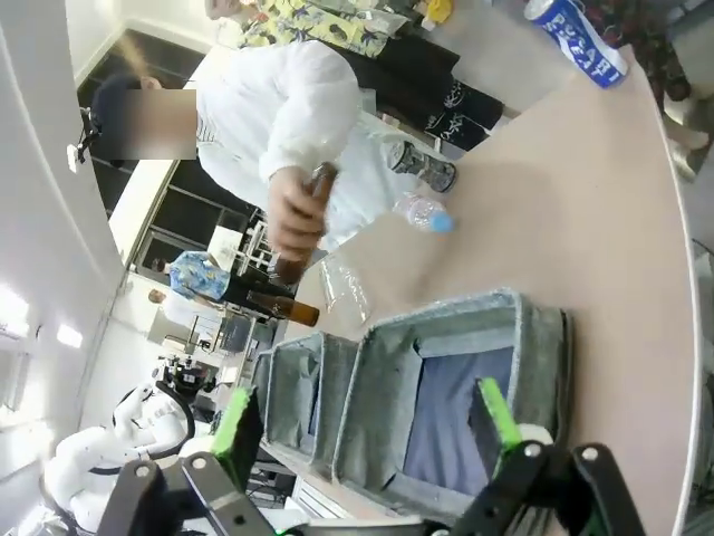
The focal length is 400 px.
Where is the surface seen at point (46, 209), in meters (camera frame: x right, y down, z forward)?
(-2.389, -0.520, 2.398)

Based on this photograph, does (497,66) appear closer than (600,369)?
No

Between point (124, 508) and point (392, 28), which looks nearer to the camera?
point (124, 508)

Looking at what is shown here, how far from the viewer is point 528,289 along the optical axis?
41.4 cm

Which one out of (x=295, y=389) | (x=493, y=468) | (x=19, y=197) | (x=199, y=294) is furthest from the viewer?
(x=199, y=294)

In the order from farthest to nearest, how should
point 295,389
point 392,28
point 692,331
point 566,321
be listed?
point 392,28 → point 295,389 → point 566,321 → point 692,331

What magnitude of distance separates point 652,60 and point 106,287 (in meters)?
5.606

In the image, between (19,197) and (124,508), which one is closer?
(124,508)

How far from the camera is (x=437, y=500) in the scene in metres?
0.394

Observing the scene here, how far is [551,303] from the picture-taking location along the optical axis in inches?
14.79

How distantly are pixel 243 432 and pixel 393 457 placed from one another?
0.441 metres

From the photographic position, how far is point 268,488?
2320 mm

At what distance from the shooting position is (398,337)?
0.545 metres

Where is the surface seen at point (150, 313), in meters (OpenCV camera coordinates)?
(-2.629, 0.457, 4.626)

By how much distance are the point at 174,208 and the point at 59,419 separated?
3.174 m

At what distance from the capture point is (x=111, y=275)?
15.088ft

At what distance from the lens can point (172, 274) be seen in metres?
3.979

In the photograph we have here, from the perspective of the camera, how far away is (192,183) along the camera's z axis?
16.999ft

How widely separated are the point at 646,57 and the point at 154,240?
540.4 cm

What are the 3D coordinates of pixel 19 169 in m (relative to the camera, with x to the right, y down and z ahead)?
(-2.151, -0.687, 1.833)

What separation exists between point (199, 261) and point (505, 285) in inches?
163.42

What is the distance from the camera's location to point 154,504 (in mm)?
79

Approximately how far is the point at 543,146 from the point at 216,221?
5.259 m
